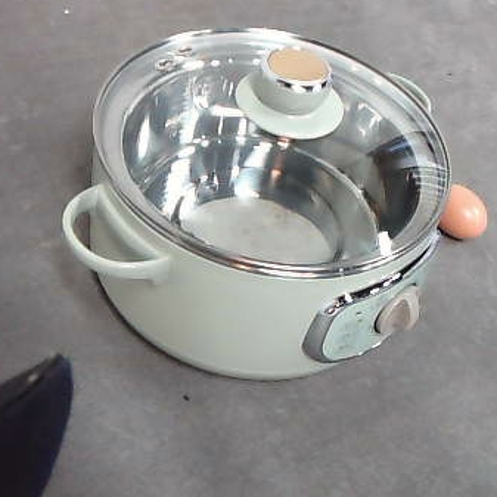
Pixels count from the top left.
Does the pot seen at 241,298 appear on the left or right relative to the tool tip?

Left.

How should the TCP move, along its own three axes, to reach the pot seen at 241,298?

3.2 cm left, 9.6 cm down, 23.4 cm forward.

